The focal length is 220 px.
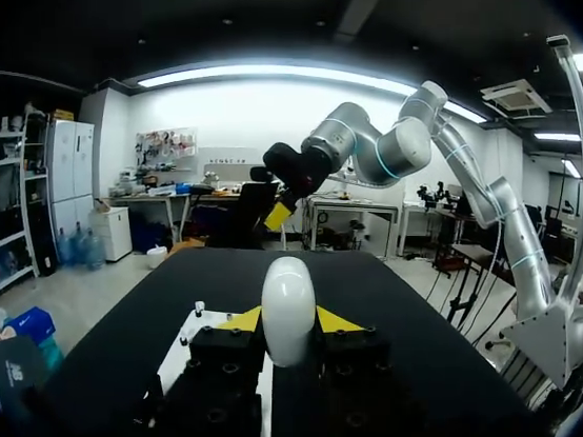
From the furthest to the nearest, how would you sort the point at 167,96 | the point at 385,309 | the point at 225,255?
1. the point at 167,96
2. the point at 225,255
3. the point at 385,309

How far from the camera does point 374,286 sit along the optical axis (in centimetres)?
51.7

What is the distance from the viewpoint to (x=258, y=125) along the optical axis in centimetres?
297.8

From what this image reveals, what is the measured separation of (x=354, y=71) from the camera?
7.892ft

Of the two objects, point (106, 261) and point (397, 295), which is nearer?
point (397, 295)

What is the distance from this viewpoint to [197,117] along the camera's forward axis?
2902 mm

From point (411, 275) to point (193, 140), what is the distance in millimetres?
3476

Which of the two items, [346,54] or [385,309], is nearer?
[385,309]

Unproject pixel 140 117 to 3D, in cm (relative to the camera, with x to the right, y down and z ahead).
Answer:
(-253.5, -172.4, 282.0)

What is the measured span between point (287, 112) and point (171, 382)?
327.3 centimetres

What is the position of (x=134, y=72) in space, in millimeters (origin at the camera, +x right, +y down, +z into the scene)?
(-2464, -2327, 2247)

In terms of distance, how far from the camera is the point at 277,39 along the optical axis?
7.561 feet

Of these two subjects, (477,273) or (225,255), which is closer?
(225,255)

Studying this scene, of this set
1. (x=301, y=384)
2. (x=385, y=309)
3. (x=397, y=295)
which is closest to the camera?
(x=301, y=384)

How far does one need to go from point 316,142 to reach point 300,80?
3.140 meters

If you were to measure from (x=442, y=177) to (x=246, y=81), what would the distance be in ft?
11.624

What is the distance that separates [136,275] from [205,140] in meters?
2.100

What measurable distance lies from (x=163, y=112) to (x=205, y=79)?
0.848 metres

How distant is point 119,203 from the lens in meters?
2.630

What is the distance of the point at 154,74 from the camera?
2.363 m

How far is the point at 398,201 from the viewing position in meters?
2.707

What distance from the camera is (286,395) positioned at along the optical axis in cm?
21.5

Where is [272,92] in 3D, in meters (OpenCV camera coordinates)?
(-0.288, -1.871, 2.902)
